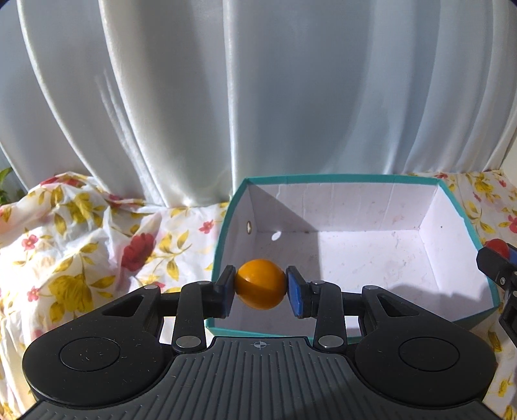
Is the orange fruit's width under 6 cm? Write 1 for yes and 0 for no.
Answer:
1
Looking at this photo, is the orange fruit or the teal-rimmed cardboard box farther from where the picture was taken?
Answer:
teal-rimmed cardboard box
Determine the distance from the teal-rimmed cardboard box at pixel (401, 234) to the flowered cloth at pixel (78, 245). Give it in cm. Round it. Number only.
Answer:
53
